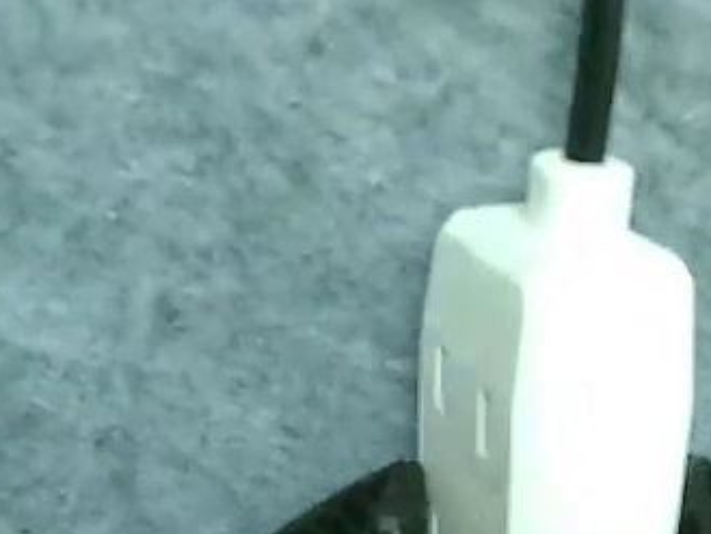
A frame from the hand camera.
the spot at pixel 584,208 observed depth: 98mm
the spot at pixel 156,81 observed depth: 115mm
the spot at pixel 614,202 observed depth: 99mm
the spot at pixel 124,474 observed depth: 135mm
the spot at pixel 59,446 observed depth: 135mm
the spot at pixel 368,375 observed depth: 126mm
